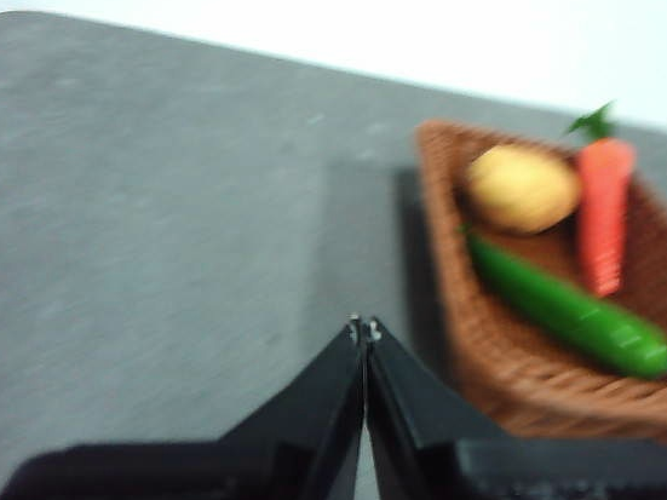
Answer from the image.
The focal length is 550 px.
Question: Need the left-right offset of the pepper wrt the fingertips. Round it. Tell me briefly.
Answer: For the pepper: 5 inches right.

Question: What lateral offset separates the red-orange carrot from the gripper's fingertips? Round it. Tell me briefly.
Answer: Roughly 7 inches right for the red-orange carrot.

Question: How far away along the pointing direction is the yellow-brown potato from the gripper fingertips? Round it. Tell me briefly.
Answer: Estimated 10 inches.

